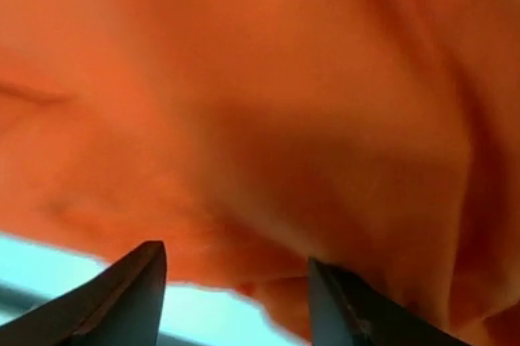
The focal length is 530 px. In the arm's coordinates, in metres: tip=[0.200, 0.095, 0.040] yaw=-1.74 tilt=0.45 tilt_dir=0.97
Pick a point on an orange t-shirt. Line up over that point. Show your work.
Orange t-shirt: at (261, 71)
Going straight down, the gripper lands at: (253, 229)
Gap right in the image ≈ 0.000 m
Gap up in the image ≈ 0.051 m
Image right, in the arm's axes = (cos(yaw), sin(yaw)) = (cos(-1.74), sin(-1.74)) = (-0.168, -0.986)
Image up, in the arm's axes = (-sin(yaw), cos(yaw)) = (0.986, -0.168)
Move = gap right × image right + gap up × image up = 0.000 × (-0.168, -0.986) + 0.051 × (0.986, -0.168) = (0.050, -0.009) m
Goal = tip + move = (0.200, 0.095) + (0.050, -0.009) = (0.250, 0.086) m
Length of the move = √(0.050² + (-0.009)²) = 0.051 m
Lined up already (within 0.02 m)? 0.051 ≥ 0.02, so no
